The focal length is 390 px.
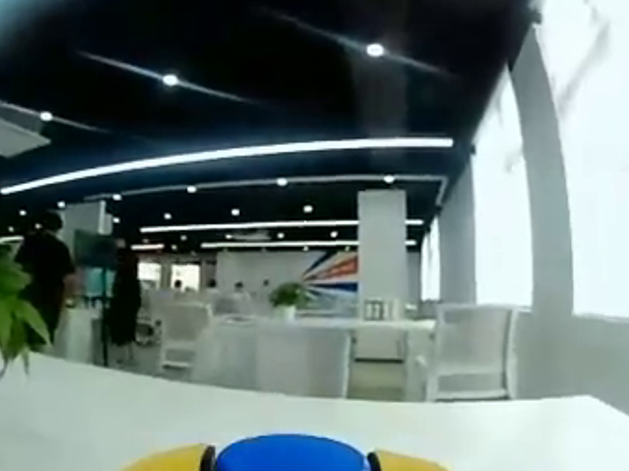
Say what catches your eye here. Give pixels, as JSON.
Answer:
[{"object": "person", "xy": [45, 269]}]

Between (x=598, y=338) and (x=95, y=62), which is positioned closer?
(x=598, y=338)

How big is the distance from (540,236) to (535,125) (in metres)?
0.743

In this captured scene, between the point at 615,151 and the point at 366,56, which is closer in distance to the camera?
the point at 615,151

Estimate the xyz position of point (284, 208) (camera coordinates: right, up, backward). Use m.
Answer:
(-0.381, 0.349, -5.068)

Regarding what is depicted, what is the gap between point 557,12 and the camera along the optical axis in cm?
163.1

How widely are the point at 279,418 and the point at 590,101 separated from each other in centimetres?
188.2

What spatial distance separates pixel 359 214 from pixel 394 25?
2.751 m

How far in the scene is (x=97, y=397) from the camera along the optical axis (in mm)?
723

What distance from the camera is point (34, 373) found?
2.696ft

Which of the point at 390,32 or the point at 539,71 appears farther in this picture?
the point at 390,32

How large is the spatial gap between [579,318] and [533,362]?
1.966 feet

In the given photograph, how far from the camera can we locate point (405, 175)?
476.2 cm

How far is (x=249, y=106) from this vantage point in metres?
3.437

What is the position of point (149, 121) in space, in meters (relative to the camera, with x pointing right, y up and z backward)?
(-1.585, 1.135, -3.466)

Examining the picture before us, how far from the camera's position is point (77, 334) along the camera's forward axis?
3297 millimetres

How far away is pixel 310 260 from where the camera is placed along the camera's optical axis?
482.0 cm

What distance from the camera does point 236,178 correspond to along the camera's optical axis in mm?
4730
